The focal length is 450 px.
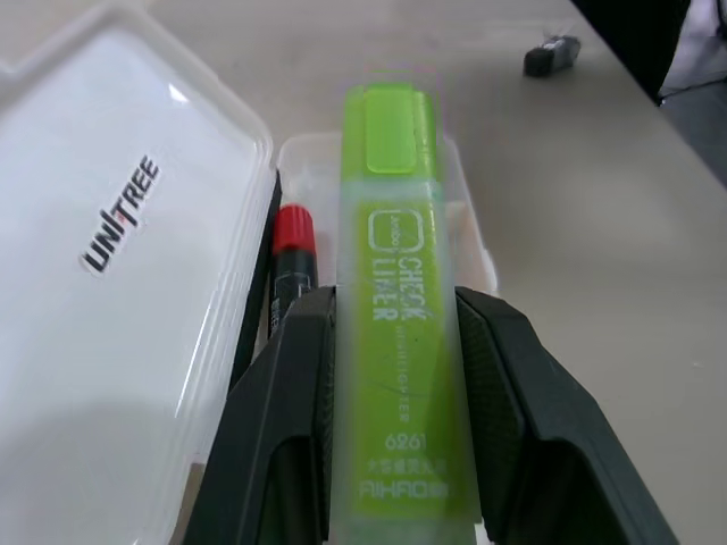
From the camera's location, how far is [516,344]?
0.070 m

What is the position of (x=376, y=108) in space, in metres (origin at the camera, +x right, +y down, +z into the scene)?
(0.003, -0.042, 0.111)

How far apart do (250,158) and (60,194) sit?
0.329 feet

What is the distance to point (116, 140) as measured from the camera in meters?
0.143

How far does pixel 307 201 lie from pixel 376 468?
0.543 feet

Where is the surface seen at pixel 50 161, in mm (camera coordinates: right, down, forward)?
(-87, -31, 121)

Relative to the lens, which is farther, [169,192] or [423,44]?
[423,44]

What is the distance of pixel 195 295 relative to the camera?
0.150 metres

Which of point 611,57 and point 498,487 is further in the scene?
point 611,57

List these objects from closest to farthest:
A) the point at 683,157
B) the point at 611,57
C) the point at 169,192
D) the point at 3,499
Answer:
the point at 3,499 < the point at 169,192 < the point at 683,157 < the point at 611,57

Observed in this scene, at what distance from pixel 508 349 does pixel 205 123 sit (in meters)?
0.171

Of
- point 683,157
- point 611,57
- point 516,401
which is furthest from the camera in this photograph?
point 611,57

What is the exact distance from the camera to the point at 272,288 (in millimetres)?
169

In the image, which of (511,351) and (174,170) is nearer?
(511,351)

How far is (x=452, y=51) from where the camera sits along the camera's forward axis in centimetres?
34.9

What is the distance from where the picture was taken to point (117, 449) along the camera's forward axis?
108mm

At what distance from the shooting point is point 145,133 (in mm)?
157

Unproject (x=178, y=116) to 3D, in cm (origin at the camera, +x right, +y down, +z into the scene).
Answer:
(-7.4, -6.3, 17.6)

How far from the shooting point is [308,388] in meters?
0.063

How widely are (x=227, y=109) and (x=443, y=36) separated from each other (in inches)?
9.32

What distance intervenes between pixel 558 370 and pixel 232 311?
119 millimetres

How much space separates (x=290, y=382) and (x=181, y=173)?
0.129 m

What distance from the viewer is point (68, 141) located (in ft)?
0.419
